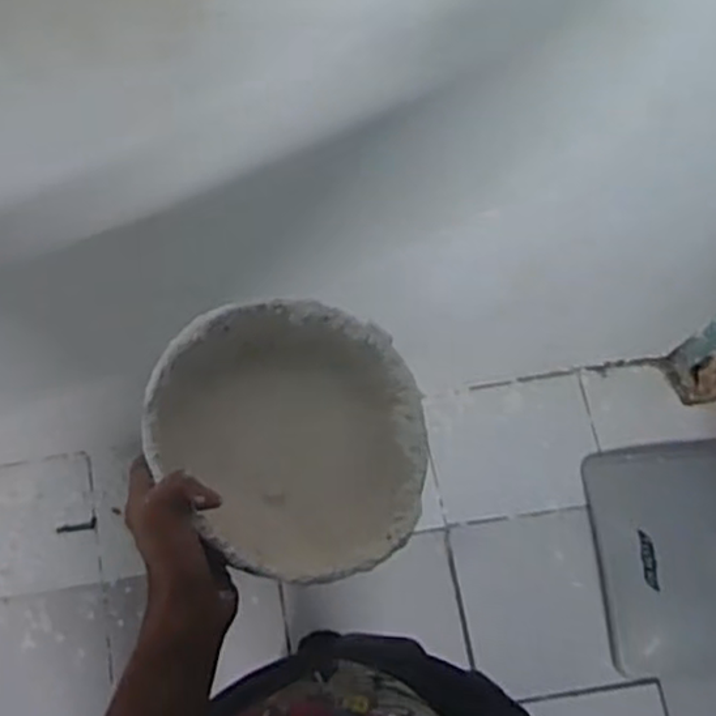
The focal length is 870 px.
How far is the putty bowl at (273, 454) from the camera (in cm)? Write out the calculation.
Opposite edges: (142, 441), (428, 441)
Real size: about 19.5 cm
Apparent size = 428 - 142 = 286 px
Depth = focal length * real size / apparent size = 870 * 19.5 / 286 = 59.3 cm
